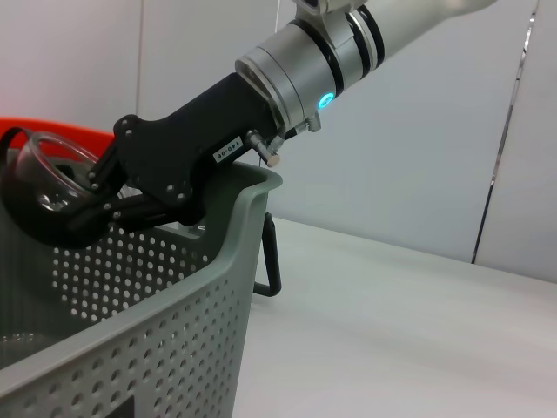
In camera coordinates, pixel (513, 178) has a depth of 822 mm.
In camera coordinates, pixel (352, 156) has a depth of 908 mm.
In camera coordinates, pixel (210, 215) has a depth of 385 mm.
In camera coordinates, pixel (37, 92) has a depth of 506 mm.
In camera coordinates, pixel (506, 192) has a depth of 830 mm.
